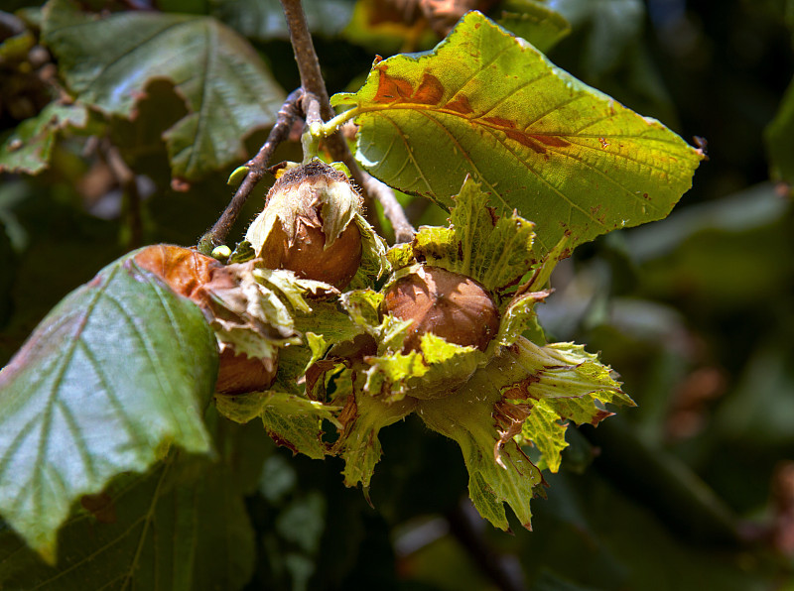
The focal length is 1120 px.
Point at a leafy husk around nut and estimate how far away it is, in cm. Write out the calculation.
Location: (311, 225)
Endpoints: (300, 166), (322, 281)
Size in the image = √((322 - 300)² + (281 - 166)²) = 117 px
Real size ≈ 1.9 cm
Distance from the camera = focal length × real size / size in the image = 1120 × 1.9 / 117 = 18.2 cm
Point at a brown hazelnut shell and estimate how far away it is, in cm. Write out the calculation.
Location: (443, 307)
Endpoints: (385, 293), (498, 322)
Size in the image = √((498 - 385)² + (322 - 293)²) = 117 px
Real size ≈ 1.9 cm
Distance from the camera = focal length × real size / size in the image = 1120 × 1.9 / 117 = 18.2 cm
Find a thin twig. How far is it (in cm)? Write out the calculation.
Location: (252, 174)
Endpoints: (204, 253), (302, 90)
Size in the image = √((302 - 204)² + (253 - 90)²) = 190 px
Real size ≈ 3.3 cm
Distance from the camera = focal length × real size / size in the image = 1120 × 3.3 / 190 = 19.5 cm
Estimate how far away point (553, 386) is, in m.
0.185
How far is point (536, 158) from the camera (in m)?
0.201
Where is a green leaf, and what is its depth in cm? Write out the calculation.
Location: (516, 137)
Endpoints: (334, 95), (686, 187)
Size in the image = √((686 - 334)² + (187 - 95)²) = 364 px
Real size ≈ 6.5 cm
Distance from the camera = focal length × real size / size in the image = 1120 × 6.5 / 364 = 20.0 cm
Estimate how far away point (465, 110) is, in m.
0.200
